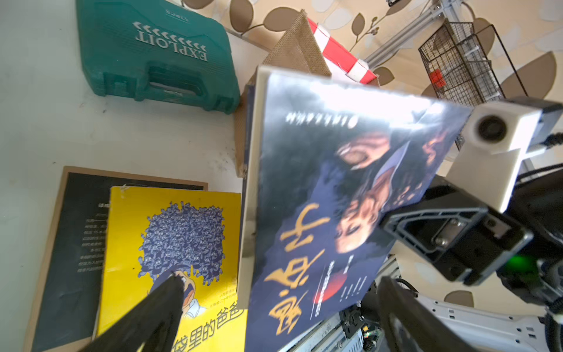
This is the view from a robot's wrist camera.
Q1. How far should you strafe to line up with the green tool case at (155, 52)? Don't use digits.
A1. Left eight inches

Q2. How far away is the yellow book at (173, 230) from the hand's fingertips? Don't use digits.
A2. Seven inches

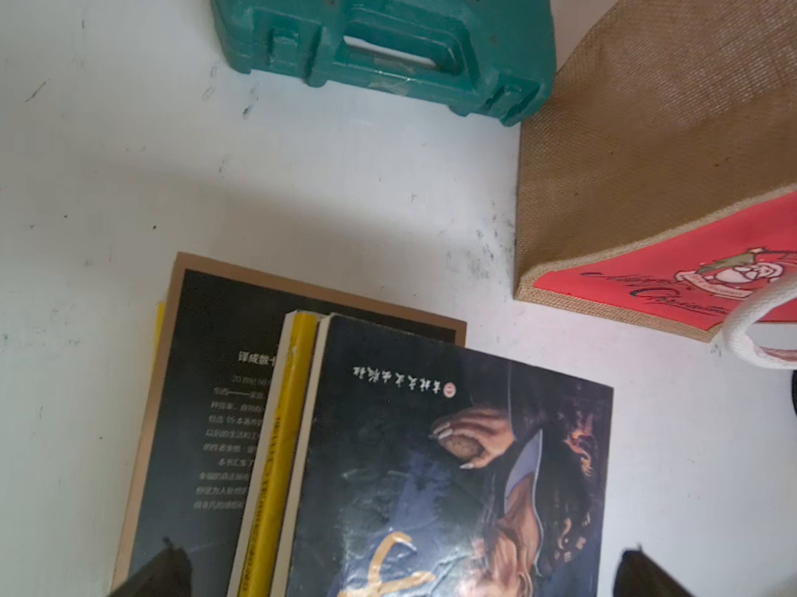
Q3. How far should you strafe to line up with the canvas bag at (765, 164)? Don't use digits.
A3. Right seven inches

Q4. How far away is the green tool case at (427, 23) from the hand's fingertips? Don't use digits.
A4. Thirteen inches

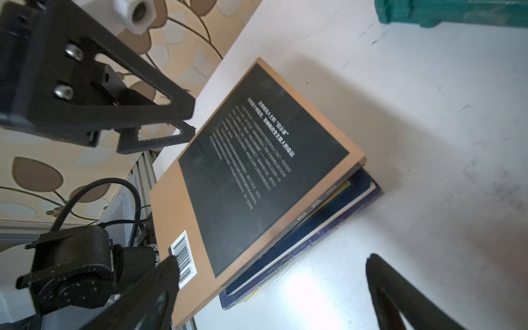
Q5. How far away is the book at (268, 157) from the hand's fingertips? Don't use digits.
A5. Three inches

